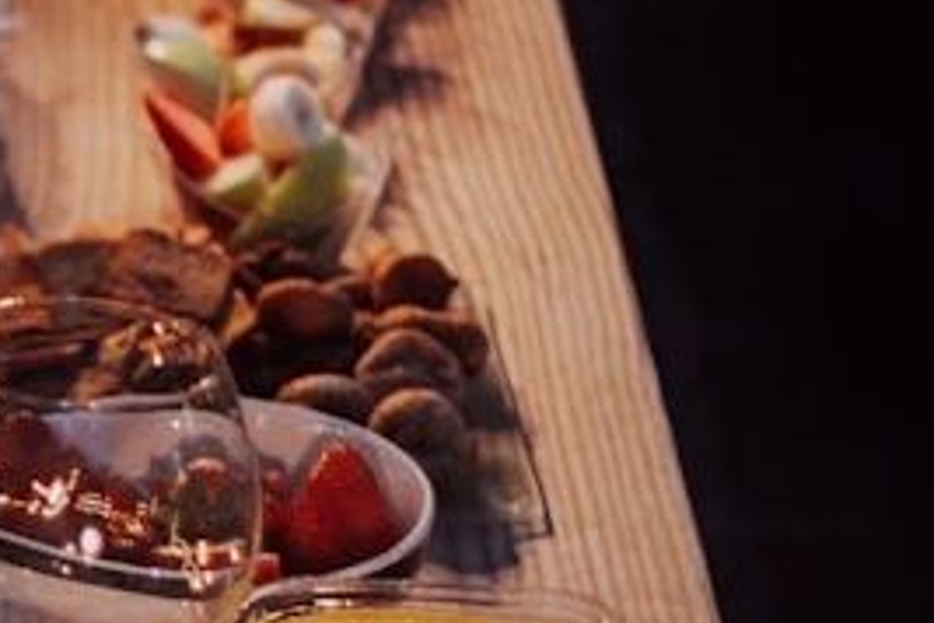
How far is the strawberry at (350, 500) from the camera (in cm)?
190.8
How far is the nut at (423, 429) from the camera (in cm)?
202.0
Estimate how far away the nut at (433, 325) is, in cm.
209.6
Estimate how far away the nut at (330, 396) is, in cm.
201.4
